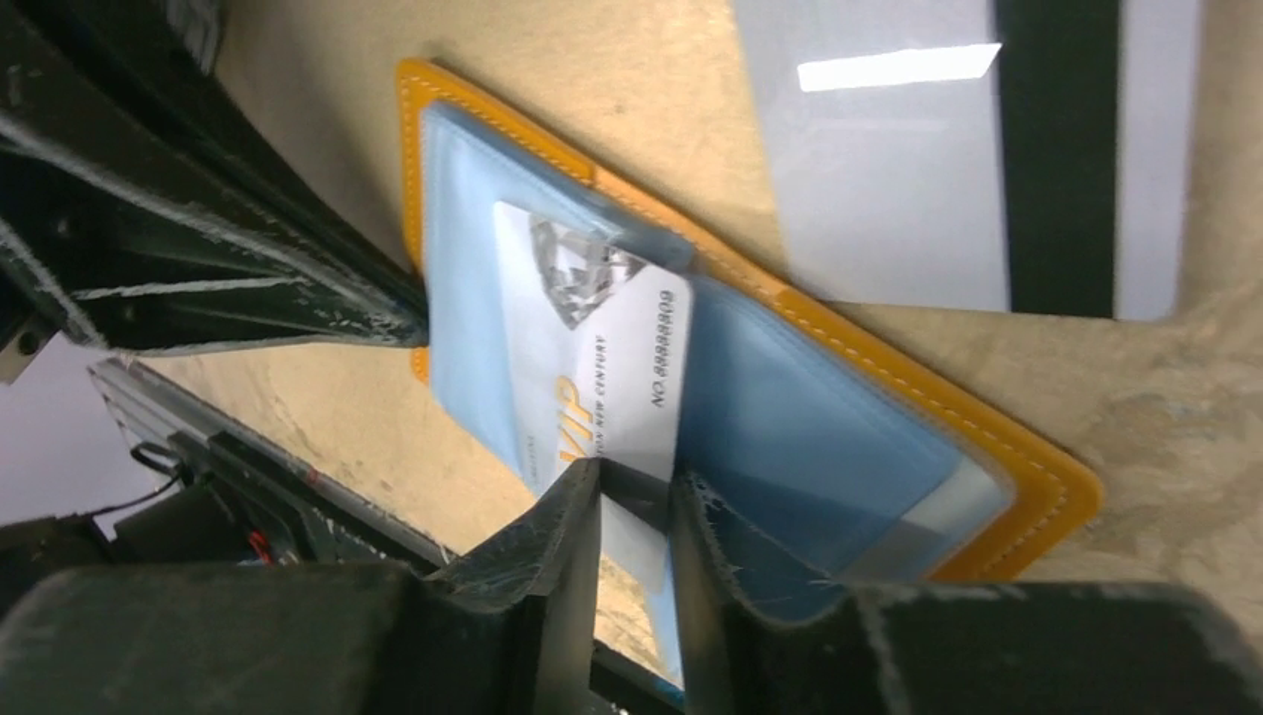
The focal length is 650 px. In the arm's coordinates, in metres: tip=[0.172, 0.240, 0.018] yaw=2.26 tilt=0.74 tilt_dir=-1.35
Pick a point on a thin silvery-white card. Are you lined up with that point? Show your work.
Thin silvery-white card: at (597, 309)
Where the gripper would land, going straight down: (635, 480)
Error right in the picture ≈ -0.006 m
Error up in the picture ≈ 0.044 m
Picture right, in the arm's axes = (cos(yaw), sin(yaw)) = (cos(2.26), sin(2.26)) = (-0.636, 0.772)
Picture up, in the arm's axes = (-sin(yaw), cos(yaw)) = (-0.772, -0.636)
Move = error right × picture right + error up × picture up = -0.006 × (-0.636, 0.772) + 0.044 × (-0.772, -0.636) = (-0.030, -0.033) m
Goal = tip + move = (0.172, 0.240) + (-0.030, -0.033) = (0.142, 0.207) m
Length of the move = √((-0.030)² + (-0.033)²) = 0.045 m
Lined up (within 0.02 m)? 0.045 ≥ 0.02, so no
